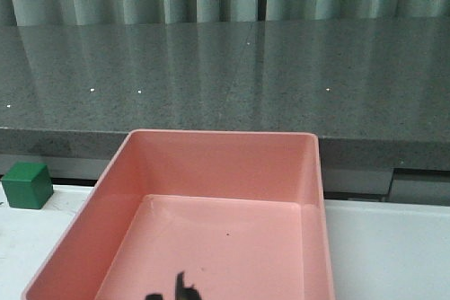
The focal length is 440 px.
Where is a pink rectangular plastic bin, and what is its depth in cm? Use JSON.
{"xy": [223, 207], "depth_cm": 59.9}
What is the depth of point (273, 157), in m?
0.562
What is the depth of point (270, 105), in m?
0.646
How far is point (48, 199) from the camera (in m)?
0.652
